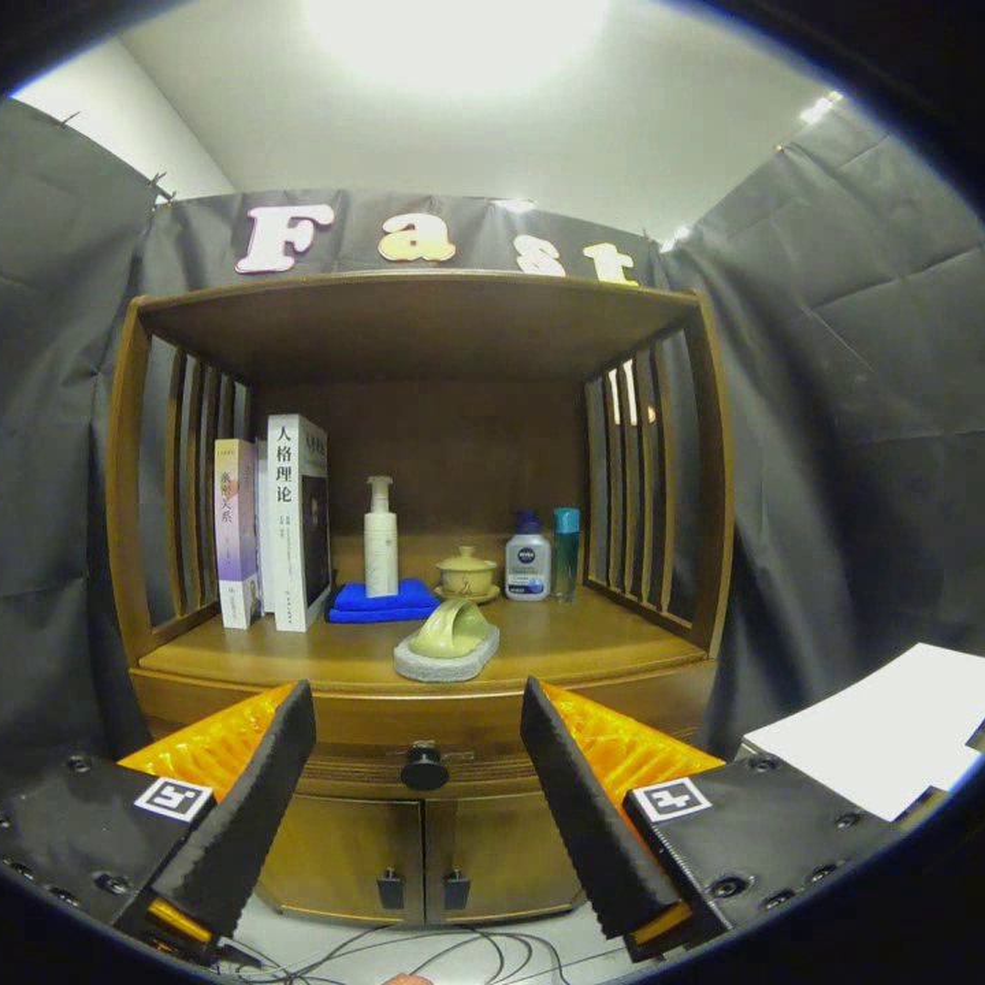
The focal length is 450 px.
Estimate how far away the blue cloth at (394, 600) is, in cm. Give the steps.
True size: about 12.3 cm
Edges: (334, 604), (437, 598)
Size in pixels = sqrt((437 - 334)^2 + (604 - 598)^2) = 103 px
Distance = focal length * true size / size in pixels = 450 * 12.3 / 103 = 53.7 cm
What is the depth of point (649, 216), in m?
1.44
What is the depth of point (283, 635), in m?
0.45
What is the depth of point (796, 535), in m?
0.80
